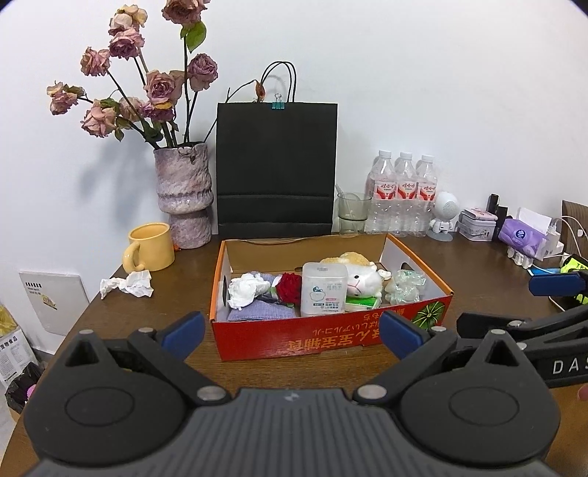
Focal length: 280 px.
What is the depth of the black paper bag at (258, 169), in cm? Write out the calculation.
Physical size ≈ 25.3 cm
Endpoints: (216, 169), (335, 171)
Size in pixels = sqrt((335 - 216)^2 + (171 - 169)^2) = 119 px
Depth = focal length * physical size / size in pixels = 280 * 25.3 / 119 = 59.5 cm
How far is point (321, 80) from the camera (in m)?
0.579
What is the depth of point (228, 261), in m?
0.489
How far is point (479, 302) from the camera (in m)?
0.434
